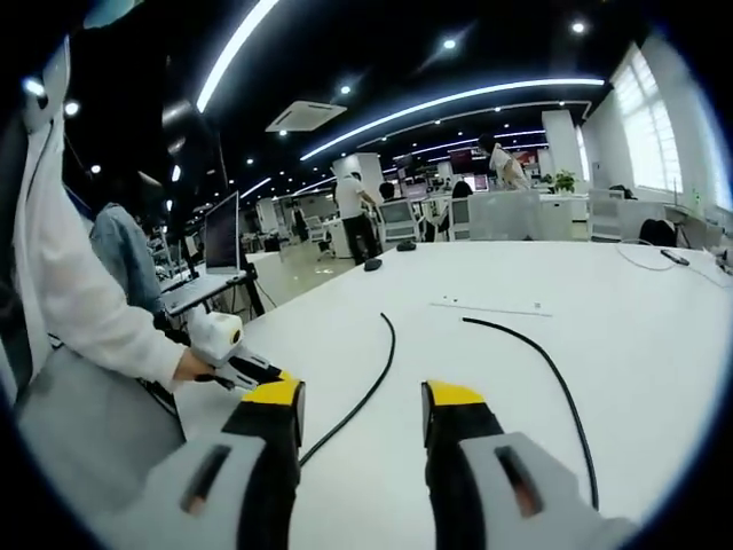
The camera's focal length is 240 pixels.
(1) In terms of distance to the camera, which is greater: the spot at pixel (496, 372) or the spot at pixel (297, 156)?
Solution: the spot at pixel (297, 156)
(2) How far off is the spot at pixel (427, 225) from whoever took this picture? Measure in centimetres.
Solution: 306 cm
(3) 200 cm: is the spot at pixel (449, 237) farther than that from the camera?
Solution: yes
(4) the spot at pixel (266, 387) vs the spot at pixel (262, 309), which is further away
Solution: the spot at pixel (262, 309)
(5) Quick one: depth of the spot at pixel (286, 190)? Measure in centimetres.
Solution: 527 cm
